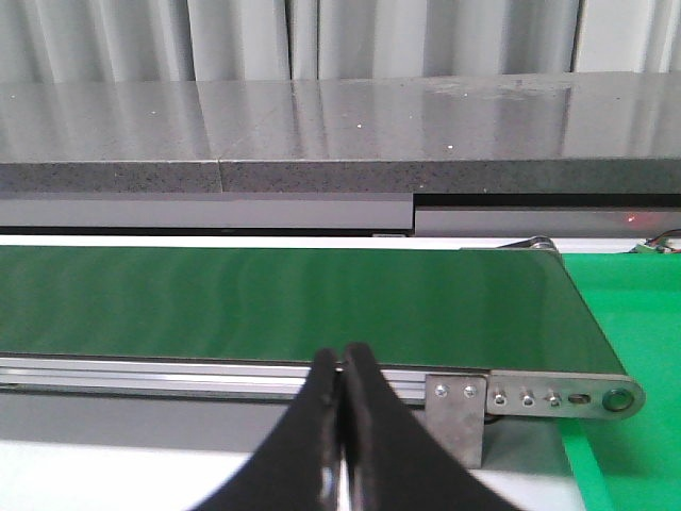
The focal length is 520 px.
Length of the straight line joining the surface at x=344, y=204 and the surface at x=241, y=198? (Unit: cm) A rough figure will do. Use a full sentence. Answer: The actual distance between the surface at x=344, y=204 and the surface at x=241, y=198 is close to 12 centimetres.
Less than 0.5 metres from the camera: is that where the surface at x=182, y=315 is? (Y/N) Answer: Y
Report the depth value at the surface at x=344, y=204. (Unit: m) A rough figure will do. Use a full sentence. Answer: The distance between the lens and the surface at x=344, y=204 is 0.62 metres.
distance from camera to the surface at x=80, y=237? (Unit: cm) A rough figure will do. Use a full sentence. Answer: In this image, the depth of the surface at x=80, y=237 is roughly 65 centimetres.
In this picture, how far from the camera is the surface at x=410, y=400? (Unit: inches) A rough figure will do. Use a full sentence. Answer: Looking through the camera, the surface at x=410, y=400 is about 12 inches away.
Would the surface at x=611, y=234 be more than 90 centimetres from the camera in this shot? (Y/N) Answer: N
